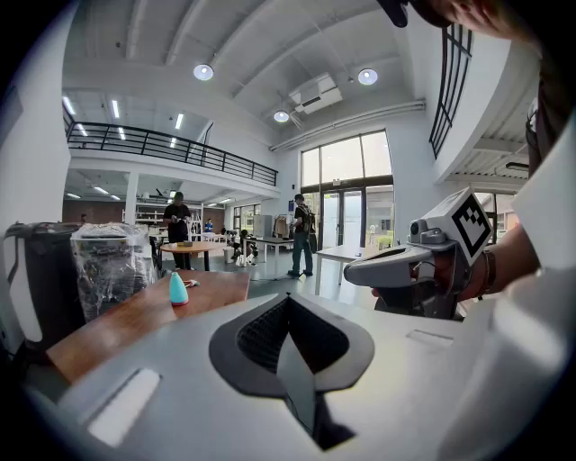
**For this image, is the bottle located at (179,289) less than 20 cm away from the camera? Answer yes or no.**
No

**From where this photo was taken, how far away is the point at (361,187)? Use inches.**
Depth: 150.6 in.

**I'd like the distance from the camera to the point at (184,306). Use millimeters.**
Maybe 461 mm.

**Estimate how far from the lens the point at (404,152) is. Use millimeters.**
Depth: 2641 mm.

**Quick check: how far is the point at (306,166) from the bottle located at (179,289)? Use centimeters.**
Close to 546.7 cm.

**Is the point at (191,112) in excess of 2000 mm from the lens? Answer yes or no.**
Yes

